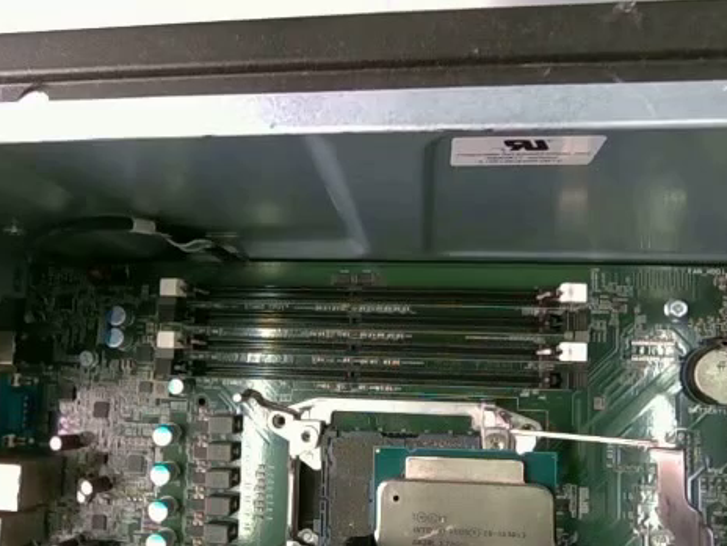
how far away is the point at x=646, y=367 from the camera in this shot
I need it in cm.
About 22.6 centimetres from the camera.
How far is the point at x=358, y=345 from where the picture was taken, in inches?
About 9.4 inches.
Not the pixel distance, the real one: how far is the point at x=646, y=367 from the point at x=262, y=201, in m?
Estimated: 0.150 metres.
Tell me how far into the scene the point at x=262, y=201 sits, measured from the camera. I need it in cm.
The point at x=262, y=201 sits about 17.7 centimetres away.
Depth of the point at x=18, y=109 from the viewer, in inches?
The point at x=18, y=109 sits about 4.0 inches away.
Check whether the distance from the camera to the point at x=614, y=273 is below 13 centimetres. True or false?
false
